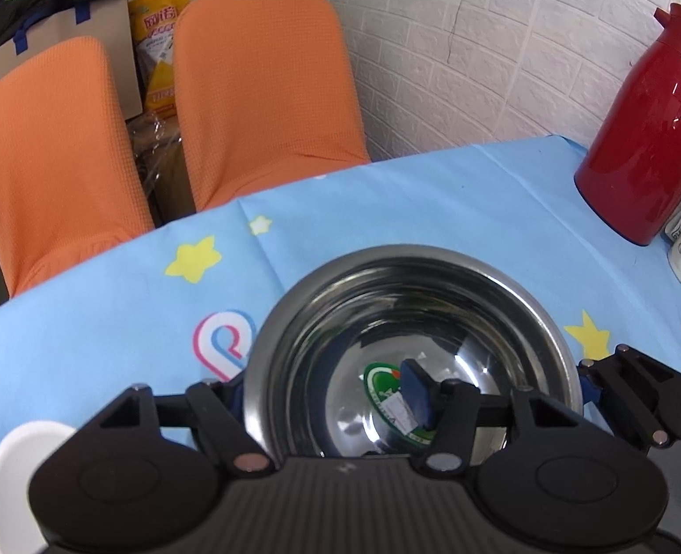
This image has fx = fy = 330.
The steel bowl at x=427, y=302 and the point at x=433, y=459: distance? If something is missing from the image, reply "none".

10.3 centimetres

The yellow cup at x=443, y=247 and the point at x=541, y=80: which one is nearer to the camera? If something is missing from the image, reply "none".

none

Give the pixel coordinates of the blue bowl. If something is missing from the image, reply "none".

none

